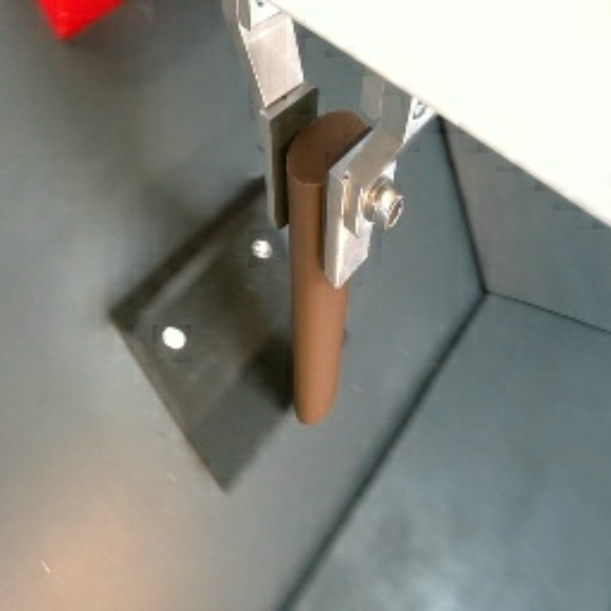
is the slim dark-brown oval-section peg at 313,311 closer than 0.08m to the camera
nope
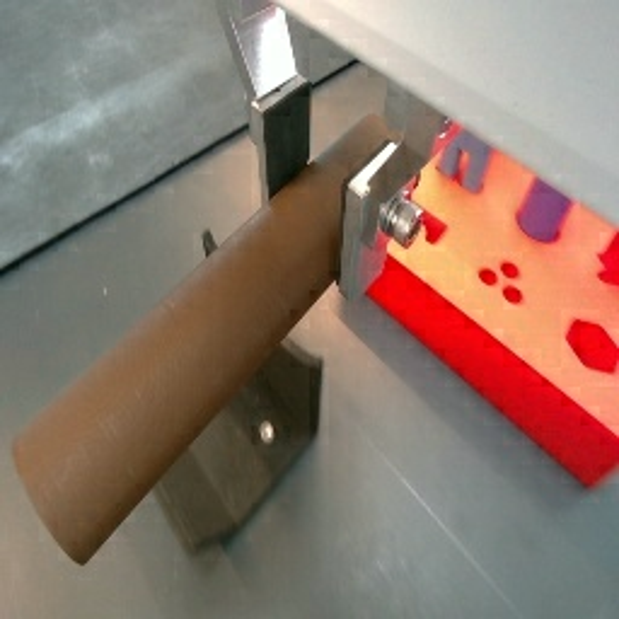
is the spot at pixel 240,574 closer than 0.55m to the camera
yep
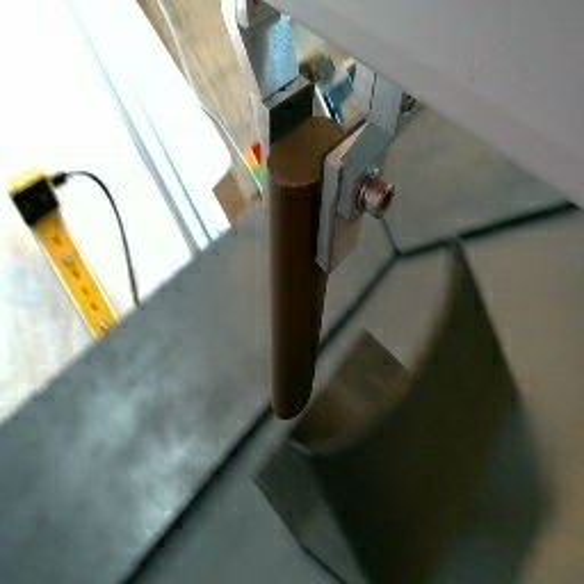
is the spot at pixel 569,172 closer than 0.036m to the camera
nope
